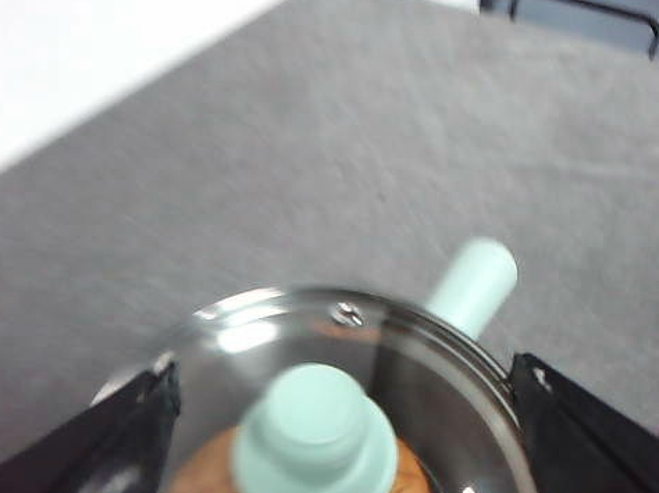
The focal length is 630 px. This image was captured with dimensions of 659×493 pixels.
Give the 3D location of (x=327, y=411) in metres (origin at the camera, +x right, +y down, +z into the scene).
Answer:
(-0.001, 0.046, 0.179)

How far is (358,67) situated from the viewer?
0.675m

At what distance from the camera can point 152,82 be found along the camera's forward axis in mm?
642

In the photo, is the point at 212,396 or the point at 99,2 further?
the point at 99,2

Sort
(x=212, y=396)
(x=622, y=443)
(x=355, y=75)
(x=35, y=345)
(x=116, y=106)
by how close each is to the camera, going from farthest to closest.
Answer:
(x=355, y=75) → (x=116, y=106) → (x=35, y=345) → (x=212, y=396) → (x=622, y=443)

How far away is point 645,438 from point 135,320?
0.386 metres

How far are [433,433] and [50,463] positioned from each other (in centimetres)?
19.8

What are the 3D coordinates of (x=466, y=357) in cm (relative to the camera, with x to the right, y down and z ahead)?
(5.4, 4.4, 24.9)

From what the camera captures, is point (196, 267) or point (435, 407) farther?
point (196, 267)

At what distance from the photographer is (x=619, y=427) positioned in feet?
0.296

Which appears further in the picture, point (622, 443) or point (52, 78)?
point (52, 78)

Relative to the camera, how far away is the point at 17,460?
0.290 feet

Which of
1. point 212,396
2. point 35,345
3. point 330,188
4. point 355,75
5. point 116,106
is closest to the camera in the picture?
point 212,396

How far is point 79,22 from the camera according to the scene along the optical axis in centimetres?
55.2

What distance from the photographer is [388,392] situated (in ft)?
0.875

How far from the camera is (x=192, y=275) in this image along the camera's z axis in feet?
1.514

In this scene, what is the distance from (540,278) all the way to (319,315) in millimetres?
255

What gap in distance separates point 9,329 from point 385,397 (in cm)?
28.1

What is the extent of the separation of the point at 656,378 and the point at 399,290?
0.574 ft

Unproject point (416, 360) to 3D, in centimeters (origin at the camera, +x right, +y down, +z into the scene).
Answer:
(3.6, 4.7, 26.1)

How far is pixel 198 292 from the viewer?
0.450 metres

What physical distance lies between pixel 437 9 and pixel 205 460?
683mm

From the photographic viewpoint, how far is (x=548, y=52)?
705 millimetres
